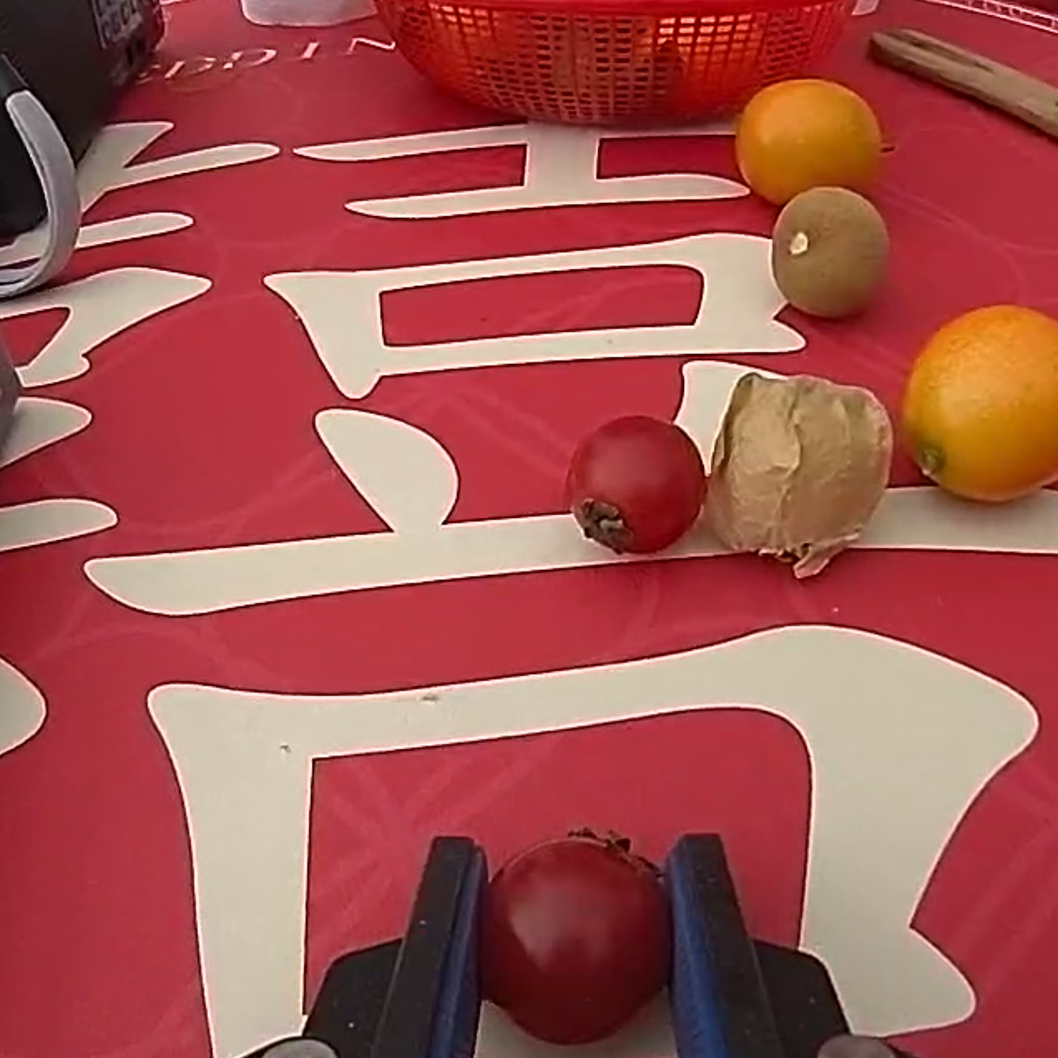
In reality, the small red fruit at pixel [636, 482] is 0.021 metres wide.
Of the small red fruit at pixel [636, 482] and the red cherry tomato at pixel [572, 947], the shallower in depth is the red cherry tomato.
